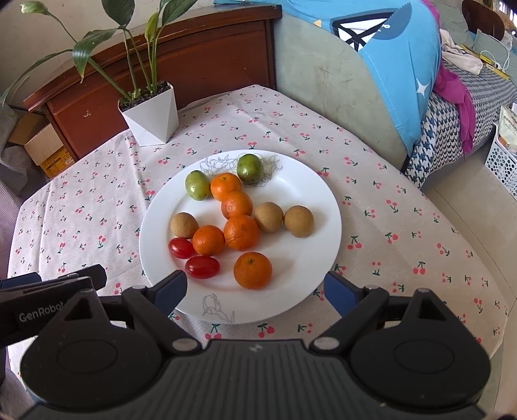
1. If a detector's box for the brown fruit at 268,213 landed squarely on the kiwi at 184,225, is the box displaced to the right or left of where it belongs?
left
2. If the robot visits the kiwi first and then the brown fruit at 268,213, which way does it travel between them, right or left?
right
